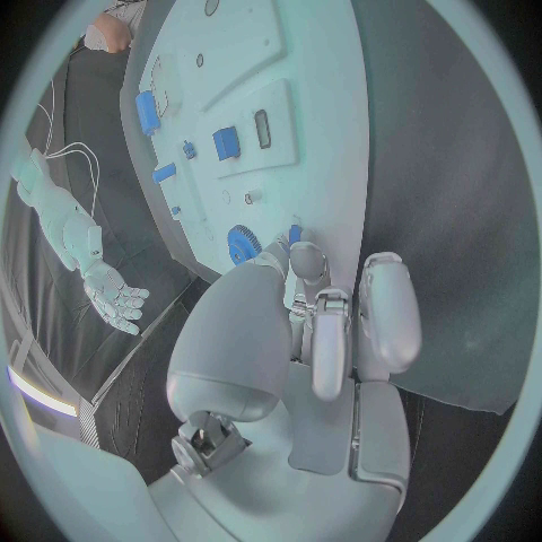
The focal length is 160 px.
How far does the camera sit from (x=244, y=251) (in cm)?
19.2

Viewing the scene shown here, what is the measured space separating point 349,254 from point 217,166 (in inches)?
6.38

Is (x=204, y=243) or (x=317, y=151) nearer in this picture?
(x=317, y=151)

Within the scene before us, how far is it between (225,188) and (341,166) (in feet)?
0.46

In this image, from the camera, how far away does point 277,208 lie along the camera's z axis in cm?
14.8

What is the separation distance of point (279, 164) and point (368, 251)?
94 millimetres

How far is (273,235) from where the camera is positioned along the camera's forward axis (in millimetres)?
171

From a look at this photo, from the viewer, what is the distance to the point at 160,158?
9.30 inches

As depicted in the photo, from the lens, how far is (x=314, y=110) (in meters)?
0.08

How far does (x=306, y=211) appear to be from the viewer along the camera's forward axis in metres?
0.13

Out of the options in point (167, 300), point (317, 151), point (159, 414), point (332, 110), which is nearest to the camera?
point (332, 110)

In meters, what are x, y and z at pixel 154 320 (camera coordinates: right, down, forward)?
(-1.000, 0.311, 1.033)

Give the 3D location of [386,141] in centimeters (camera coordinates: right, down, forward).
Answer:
(7.3, -6.8, 6.7)

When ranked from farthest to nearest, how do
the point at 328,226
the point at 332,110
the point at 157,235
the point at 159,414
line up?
the point at 157,235, the point at 159,414, the point at 328,226, the point at 332,110

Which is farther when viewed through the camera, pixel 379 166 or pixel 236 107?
pixel 236 107

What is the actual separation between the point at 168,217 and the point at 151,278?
2.835ft

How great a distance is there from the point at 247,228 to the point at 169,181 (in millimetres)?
196

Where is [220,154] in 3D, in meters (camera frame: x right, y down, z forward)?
(-0.047, -0.086, 0.116)

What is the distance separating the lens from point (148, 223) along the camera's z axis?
0.84 m

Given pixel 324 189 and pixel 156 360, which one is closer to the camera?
pixel 324 189

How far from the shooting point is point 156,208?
0.44 m

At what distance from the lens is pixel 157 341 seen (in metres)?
0.87

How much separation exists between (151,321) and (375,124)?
1.49 metres
